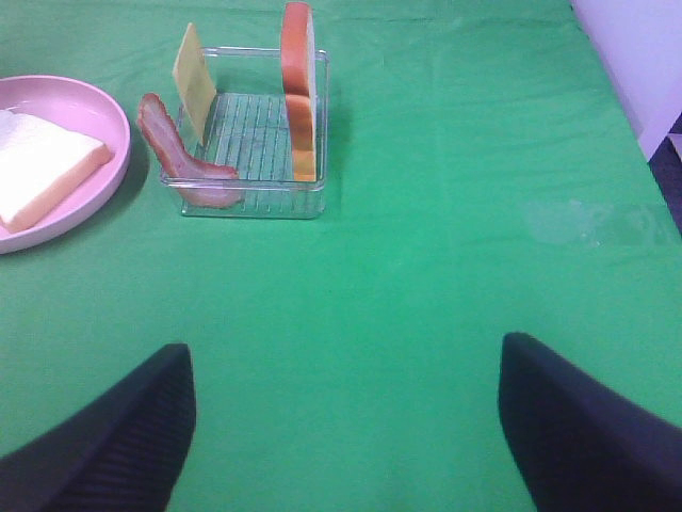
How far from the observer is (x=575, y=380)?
0.094 meters

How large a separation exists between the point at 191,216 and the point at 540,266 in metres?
0.295

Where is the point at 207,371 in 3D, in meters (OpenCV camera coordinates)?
(-0.093, 0.093, 0.370)

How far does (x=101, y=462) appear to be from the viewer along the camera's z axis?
0.251 feet

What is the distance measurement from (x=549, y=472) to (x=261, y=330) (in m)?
0.310

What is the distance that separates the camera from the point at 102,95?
0.504m

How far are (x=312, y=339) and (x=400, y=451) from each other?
9.7 centimetres

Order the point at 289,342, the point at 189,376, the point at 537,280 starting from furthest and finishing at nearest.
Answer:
the point at 537,280 → the point at 289,342 → the point at 189,376

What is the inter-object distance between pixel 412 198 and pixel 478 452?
0.220 m

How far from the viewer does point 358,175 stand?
1.623ft

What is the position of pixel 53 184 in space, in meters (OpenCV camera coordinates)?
(-0.237, -0.044, 0.444)

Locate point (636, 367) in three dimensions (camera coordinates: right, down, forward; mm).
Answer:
(210, 93, 382)

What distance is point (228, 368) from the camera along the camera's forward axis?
1.220ft

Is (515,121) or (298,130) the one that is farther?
(515,121)

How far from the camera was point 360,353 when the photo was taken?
383 mm

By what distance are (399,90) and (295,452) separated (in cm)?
38.9

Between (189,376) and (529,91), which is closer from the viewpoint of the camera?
(189,376)

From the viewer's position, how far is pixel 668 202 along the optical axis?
1.589 feet

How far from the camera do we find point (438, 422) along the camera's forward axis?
0.353 meters

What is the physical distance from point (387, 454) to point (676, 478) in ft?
0.971

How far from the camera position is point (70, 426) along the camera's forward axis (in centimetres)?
8.3

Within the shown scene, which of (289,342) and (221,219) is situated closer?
(289,342)

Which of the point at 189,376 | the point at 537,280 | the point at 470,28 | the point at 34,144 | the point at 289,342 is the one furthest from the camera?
the point at 470,28
